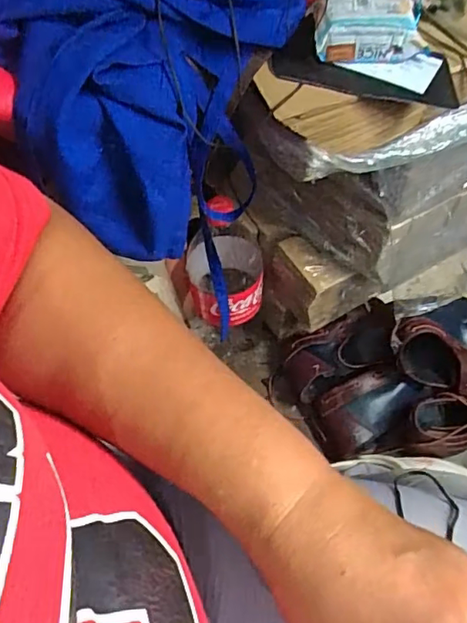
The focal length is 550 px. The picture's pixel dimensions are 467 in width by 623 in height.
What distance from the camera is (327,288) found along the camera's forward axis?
0.66 metres

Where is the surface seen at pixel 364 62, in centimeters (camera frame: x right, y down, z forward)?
(10.7, -20.2, 45.0)

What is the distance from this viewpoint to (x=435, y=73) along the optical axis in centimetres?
45.6

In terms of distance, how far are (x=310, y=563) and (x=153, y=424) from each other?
3.37 inches

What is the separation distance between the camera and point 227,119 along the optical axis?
1.510 ft

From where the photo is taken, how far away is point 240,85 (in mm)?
455

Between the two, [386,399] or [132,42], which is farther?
[386,399]

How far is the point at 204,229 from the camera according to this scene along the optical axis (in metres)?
0.59

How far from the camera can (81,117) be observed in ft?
1.33

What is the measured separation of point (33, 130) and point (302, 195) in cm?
32.8

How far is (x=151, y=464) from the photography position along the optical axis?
0.853 feet

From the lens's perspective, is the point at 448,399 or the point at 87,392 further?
the point at 448,399

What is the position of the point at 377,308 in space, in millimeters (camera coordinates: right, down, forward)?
(204, -5, 784)

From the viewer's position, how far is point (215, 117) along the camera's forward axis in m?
0.46

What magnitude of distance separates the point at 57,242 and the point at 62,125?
16.9 cm

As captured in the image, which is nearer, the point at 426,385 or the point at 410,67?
the point at 410,67

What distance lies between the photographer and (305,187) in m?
0.63

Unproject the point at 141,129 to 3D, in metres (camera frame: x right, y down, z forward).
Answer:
(-0.070, -0.139, 0.423)

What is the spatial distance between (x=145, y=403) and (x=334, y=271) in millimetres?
450

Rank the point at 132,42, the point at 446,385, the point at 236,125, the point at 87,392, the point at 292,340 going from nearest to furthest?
1. the point at 87,392
2. the point at 132,42
3. the point at 236,125
4. the point at 446,385
5. the point at 292,340

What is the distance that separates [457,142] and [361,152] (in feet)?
0.28

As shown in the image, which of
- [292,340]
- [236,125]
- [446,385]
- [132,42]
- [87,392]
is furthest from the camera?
[292,340]

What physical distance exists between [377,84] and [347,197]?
0.519ft
